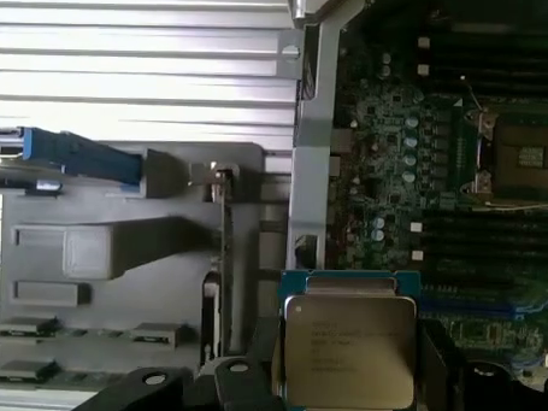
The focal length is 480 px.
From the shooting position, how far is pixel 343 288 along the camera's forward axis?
141 millimetres

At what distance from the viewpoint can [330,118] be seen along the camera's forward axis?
0.750 feet

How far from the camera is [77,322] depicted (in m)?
0.404

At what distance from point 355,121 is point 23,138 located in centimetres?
22.2

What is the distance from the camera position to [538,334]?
344 millimetres

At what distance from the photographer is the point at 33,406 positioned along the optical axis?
415 millimetres

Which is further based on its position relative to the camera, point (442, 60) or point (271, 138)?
point (271, 138)

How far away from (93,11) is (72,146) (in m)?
0.194

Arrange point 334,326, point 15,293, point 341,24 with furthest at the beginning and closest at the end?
1. point 15,293
2. point 341,24
3. point 334,326

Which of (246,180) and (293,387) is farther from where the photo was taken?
(246,180)

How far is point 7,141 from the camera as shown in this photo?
250mm

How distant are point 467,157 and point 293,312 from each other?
0.263 meters

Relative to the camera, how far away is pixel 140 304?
396mm

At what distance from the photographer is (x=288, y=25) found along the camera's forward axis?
385mm

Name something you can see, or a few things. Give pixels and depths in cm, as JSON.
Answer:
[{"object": "cpu", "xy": [348, 352], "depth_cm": 13.6}]

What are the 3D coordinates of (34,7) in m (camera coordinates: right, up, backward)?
(-0.205, 0.169, -0.416)

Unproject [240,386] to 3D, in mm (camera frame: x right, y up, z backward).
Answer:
(-7, -37, -97)

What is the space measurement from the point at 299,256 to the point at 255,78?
0.216 m
